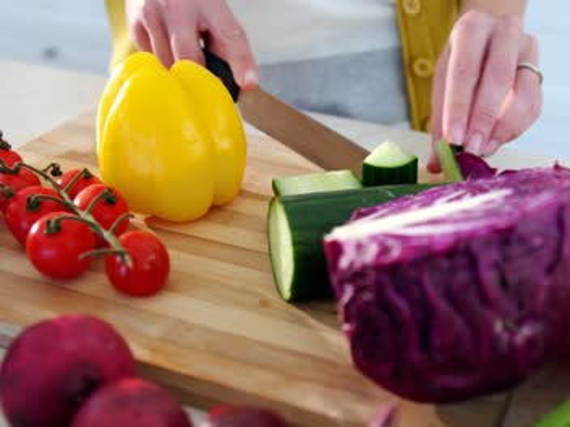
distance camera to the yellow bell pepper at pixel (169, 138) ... 0.786 m.
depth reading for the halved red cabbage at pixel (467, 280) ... 0.617 m.
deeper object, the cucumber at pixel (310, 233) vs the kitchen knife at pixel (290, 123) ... The kitchen knife.
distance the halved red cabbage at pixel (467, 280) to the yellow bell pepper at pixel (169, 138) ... 0.244 m.
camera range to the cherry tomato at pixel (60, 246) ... 0.726 m.
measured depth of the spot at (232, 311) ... 0.728 m.
